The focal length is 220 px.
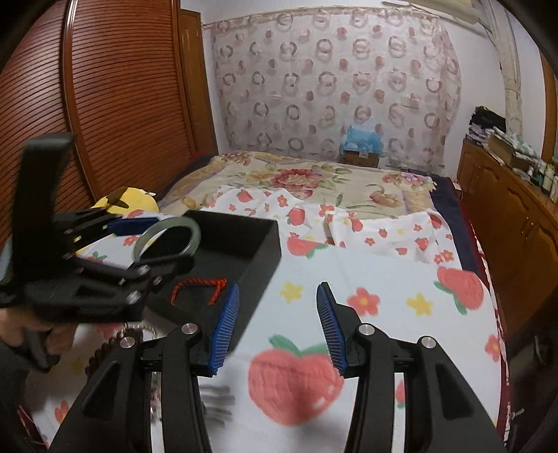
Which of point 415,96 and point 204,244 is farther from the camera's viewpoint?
point 415,96

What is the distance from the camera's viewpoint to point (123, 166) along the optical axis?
78.3 cm

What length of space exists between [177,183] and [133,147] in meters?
0.321

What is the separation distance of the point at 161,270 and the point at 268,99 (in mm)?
2077

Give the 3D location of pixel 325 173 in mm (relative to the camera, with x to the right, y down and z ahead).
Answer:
(260, -339, 1127)

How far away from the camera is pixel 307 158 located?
6.589 feet

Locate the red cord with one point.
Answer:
(195,282)

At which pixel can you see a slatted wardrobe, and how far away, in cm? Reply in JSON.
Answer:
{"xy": [122, 87], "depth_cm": 62.1}

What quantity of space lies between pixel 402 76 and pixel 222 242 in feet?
6.425

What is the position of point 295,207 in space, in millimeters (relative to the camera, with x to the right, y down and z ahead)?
(70, -107, 828)

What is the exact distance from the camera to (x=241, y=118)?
6.424 ft

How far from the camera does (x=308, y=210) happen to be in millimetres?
792

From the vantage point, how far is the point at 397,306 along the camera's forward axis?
0.188 m

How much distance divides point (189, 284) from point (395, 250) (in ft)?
1.674

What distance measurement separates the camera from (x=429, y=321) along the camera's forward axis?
166 millimetres

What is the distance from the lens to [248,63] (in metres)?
1.553

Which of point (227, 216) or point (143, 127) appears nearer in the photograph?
point (227, 216)

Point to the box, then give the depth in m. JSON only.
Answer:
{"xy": [258, 257], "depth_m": 0.193}

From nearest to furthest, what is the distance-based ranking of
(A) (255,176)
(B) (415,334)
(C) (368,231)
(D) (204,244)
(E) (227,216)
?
(B) (415,334)
(E) (227,216)
(D) (204,244)
(C) (368,231)
(A) (255,176)

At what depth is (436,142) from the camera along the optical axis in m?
1.379
